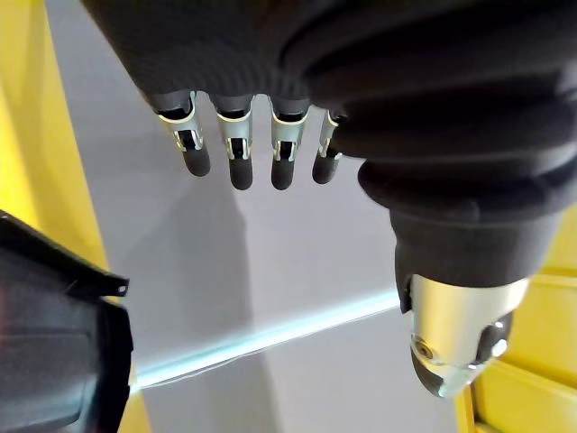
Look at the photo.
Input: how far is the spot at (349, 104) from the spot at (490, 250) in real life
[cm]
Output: 6.3 cm
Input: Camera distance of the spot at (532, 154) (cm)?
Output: 4.8 cm
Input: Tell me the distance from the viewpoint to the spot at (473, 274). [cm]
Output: 9.2 cm
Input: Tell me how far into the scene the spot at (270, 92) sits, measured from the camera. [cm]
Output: 7.7 cm
